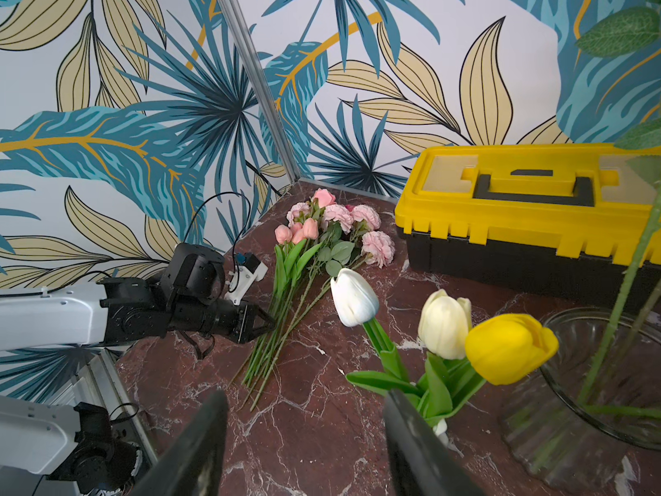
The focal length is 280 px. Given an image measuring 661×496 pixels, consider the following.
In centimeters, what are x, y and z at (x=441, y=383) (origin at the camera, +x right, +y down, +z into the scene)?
(7.7, 8.9, 20.6)

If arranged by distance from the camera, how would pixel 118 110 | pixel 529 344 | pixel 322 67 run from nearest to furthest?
pixel 529 344, pixel 118 110, pixel 322 67

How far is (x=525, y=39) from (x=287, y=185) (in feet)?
2.360

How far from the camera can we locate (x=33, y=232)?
497 mm

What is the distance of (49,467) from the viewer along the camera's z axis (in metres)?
0.339

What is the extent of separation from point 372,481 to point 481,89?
1.978 feet

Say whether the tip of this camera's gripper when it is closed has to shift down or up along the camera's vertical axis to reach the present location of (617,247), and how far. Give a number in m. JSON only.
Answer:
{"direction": "up", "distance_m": 0.050}

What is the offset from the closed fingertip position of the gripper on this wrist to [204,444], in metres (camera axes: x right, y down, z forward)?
(-0.025, 0.000, -0.023)

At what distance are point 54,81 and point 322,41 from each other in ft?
1.735

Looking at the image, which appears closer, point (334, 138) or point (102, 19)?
point (102, 19)

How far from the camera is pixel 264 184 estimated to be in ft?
2.999

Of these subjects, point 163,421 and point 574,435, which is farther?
point 163,421

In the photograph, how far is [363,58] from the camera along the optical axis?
1.918ft

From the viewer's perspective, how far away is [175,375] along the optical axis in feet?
1.861

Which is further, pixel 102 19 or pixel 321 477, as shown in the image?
pixel 102 19

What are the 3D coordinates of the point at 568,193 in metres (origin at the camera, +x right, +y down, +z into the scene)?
(0.325, -0.071, 0.417)

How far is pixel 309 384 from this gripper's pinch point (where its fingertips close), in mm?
438

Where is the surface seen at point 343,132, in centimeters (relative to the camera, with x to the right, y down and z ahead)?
(3.2, -28.7, 74.1)

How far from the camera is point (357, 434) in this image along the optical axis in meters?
0.433

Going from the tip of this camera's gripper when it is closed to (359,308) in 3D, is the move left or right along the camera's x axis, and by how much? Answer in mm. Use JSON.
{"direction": "right", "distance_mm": 30}

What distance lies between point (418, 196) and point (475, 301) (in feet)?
0.693

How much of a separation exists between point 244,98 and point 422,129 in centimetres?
49.6

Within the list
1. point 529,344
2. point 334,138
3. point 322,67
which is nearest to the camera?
point 529,344

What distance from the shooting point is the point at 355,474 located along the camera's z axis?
0.402 metres

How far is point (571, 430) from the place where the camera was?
277mm

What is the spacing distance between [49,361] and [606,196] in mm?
1056

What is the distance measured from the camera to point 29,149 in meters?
0.460
